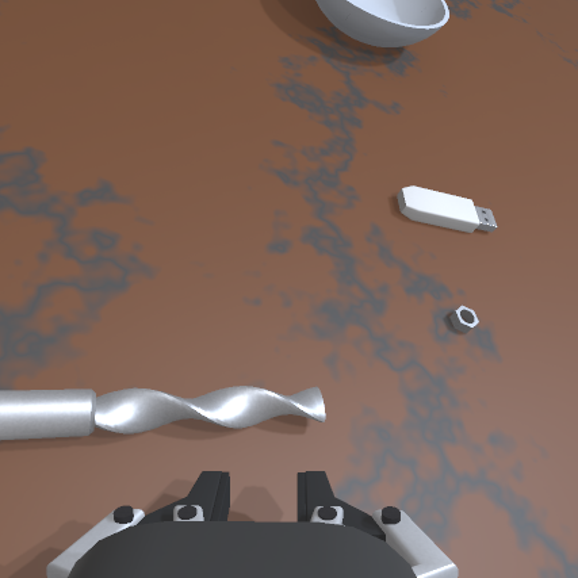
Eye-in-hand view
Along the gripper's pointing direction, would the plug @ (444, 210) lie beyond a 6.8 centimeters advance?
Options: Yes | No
Yes
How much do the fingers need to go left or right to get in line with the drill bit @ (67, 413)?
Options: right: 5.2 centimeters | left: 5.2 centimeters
left: 5.2 centimeters
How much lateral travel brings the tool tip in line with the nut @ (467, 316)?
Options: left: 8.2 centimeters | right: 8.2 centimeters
right: 8.2 centimeters
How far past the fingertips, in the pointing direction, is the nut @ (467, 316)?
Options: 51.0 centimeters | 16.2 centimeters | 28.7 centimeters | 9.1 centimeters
9.1 centimeters
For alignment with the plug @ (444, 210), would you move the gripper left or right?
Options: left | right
right
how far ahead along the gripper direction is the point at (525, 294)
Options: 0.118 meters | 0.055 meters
0.118 meters
